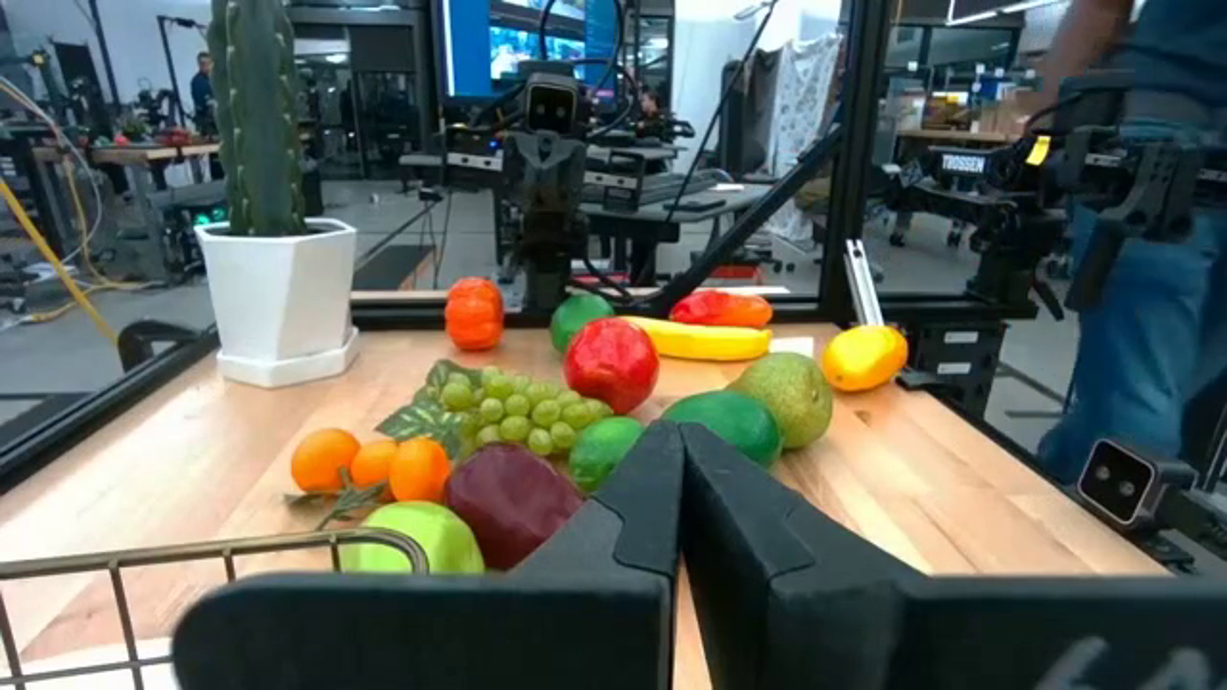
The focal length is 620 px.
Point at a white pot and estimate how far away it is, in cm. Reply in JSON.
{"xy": [278, 276], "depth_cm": 54.3}
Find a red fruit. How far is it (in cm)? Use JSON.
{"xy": [610, 365], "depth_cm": 49.9}
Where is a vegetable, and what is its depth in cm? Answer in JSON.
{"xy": [714, 307], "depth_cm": 68.9}
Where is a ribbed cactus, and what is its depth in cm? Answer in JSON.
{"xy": [250, 29], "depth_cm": 49.7}
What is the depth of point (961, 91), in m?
4.927
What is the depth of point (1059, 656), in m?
0.035
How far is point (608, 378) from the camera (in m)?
0.498
